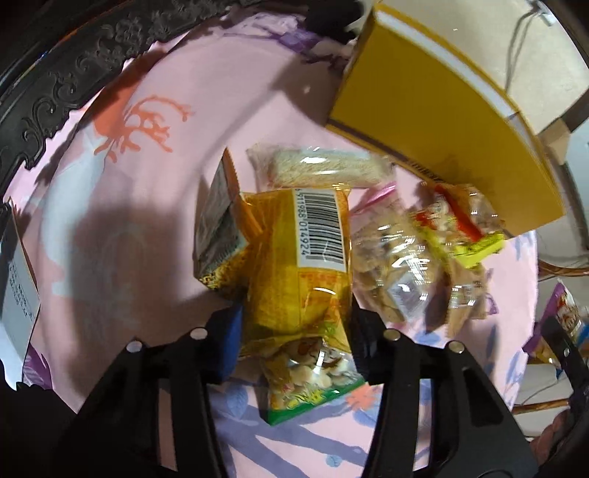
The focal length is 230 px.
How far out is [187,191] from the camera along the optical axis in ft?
0.496

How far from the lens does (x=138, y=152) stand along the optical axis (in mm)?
131

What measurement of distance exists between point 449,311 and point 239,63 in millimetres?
343

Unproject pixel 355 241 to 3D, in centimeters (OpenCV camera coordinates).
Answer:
(4.0, 0.5, 14.5)

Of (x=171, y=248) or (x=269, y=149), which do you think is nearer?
(x=171, y=248)

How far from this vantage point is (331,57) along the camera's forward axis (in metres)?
0.263

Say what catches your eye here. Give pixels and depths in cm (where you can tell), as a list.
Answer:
- green-edged biscuit bag (312, 382): 11.0 cm
- yellow barcode packet (305, 265): 9.8 cm
- clear cracker bag (397, 265)

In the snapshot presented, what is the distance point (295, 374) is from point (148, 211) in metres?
0.139

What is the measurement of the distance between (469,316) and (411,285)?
0.112m

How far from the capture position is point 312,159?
158 mm

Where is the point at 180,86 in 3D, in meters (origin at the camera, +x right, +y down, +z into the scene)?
(-0.118, -0.153, 0.177)

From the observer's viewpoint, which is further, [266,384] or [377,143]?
[377,143]

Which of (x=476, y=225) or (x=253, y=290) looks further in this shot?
(x=476, y=225)

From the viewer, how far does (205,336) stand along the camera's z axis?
7.1 cm

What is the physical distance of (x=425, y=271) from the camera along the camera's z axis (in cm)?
14.6

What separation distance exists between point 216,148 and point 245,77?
0.375 ft

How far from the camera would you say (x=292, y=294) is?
0.096 meters

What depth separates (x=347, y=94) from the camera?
15.6 cm
